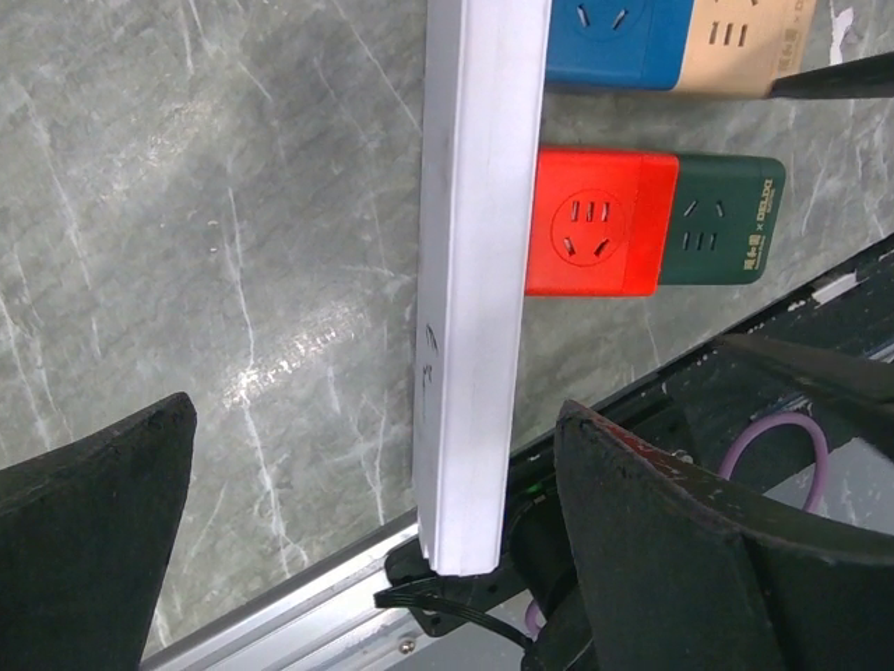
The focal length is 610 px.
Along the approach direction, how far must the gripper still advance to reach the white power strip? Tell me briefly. Estimated 11.9 centimeters.
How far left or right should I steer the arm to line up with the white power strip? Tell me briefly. About 3.3 centimeters to the right.
